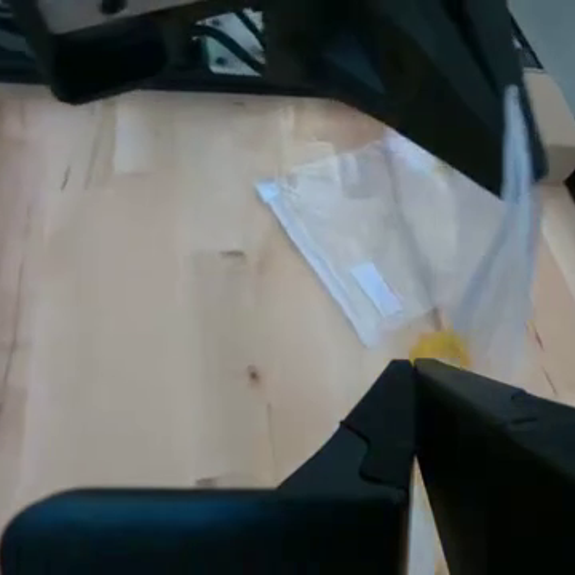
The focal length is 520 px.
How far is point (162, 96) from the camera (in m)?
0.437
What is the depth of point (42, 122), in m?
0.393
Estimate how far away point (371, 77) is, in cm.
14.3
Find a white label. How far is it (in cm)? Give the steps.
Position in the image: (369, 280)
Endpoints: (359, 265), (394, 313)
Span in the image = √((394 - 359)² + (313 - 265)²) = 59 px
True span ≈ 4.5 cm
Depth = focal length × true span / span in the image = 520 × 4.5 / 59 = 39.7 cm
